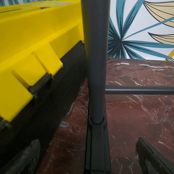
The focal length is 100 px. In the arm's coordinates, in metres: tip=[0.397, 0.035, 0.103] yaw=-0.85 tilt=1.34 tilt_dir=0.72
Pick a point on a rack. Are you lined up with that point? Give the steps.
Rack: pixel (94, 60)
Going straight down, the gripper lands at: (88, 159)
Gap right in the image ≈ 0.006 m
Gap up in the image ≈ 0.044 m
Image right, in the arm's axes = (cos(yaw), sin(yaw)) = (cos(-0.85), sin(-0.85)) = (0.660, -0.751)
Image up, in the arm's axes = (-sin(yaw), cos(yaw)) = (0.751, 0.660)
Move = gap right * image right + gap up * image up = 0.006 * (0.660, -0.751) + 0.044 * (0.751, 0.660) = (0.037, 0.025) m
Target = tip + move = (0.397, 0.035) + (0.037, 0.025) = (0.434, 0.060) m
Length of the move = sqrt(0.037^2 + 0.025^2) = 0.045 m
Lined up (within 0.02 m)? 0.045 >= 0.02, so no
